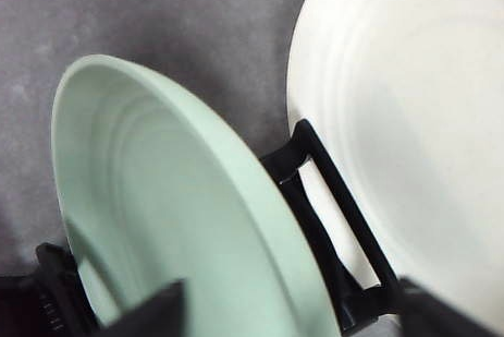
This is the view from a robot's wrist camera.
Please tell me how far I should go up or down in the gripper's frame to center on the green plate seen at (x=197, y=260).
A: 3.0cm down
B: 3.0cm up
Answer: A
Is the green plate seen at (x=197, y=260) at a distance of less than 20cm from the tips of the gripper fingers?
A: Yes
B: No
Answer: A
